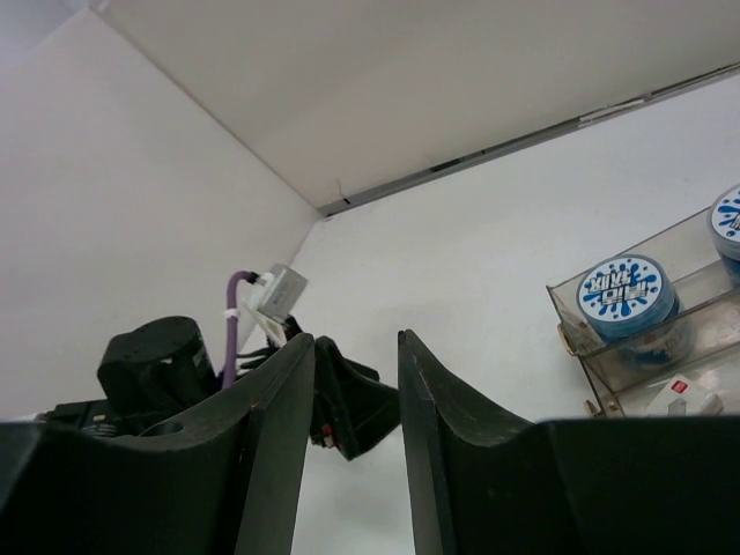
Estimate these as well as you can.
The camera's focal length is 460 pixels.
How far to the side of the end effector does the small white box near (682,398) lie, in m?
right: 0.231 m
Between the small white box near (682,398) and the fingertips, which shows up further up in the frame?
the fingertips
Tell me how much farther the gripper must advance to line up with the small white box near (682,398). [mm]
approx. 63 mm
